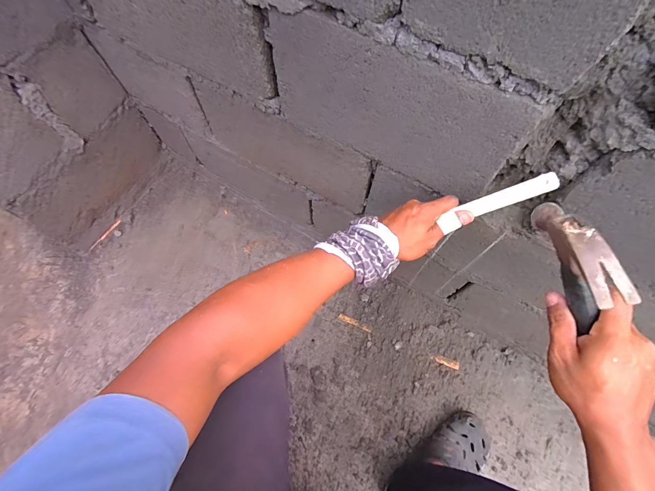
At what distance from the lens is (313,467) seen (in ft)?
2.472

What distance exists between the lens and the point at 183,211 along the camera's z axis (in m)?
1.008

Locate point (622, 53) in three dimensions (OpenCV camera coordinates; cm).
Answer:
(25.2, -16.4, 27.0)

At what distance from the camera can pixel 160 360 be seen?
26.9cm

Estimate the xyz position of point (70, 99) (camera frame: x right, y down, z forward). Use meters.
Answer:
(-0.605, -0.343, 0.744)

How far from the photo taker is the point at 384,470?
0.754m

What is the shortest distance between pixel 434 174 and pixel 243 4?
345 millimetres

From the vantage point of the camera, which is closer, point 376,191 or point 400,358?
point 376,191

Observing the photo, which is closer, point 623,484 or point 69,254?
point 623,484

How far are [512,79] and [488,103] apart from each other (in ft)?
0.113

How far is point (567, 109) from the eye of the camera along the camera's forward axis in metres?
0.341

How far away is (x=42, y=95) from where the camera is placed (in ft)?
2.272

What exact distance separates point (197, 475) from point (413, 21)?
52.3 centimetres

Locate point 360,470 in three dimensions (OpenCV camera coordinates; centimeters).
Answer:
(7.9, 53.4, 75.1)

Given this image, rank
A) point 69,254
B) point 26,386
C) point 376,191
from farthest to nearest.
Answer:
1. point 69,254
2. point 26,386
3. point 376,191

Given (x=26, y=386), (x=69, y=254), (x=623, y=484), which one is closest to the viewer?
(x=623, y=484)

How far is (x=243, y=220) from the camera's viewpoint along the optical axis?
3.298ft

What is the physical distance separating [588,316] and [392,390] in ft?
1.960

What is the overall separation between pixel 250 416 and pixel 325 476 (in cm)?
53.0

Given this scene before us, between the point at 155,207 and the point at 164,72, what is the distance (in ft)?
1.588

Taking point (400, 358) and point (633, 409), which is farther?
point (400, 358)

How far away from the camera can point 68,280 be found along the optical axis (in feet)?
2.930

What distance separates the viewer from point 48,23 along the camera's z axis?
67.8 centimetres
